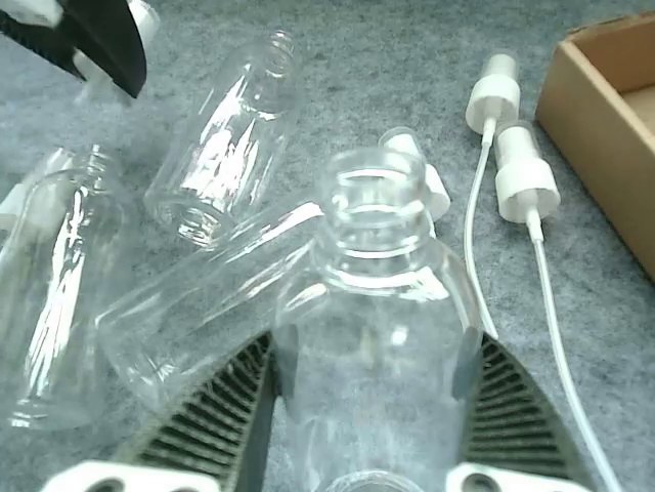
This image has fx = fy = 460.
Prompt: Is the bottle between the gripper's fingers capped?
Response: No, its top is open.

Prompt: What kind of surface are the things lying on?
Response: They are lying on a mottled grey surface that looks like felt or fabric.

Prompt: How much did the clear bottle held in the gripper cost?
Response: The photo doesn't show what the bottle cost, so I can't tell.

Prompt: Which object lies further away from the lens, the surface at (207, 422) or the surface at (490, 237)?
Response: surface at (490, 237)

Prompt: Depth estimate for the surface at (340, 83), please. Use centimeters. Digits only.
Response: 24.8

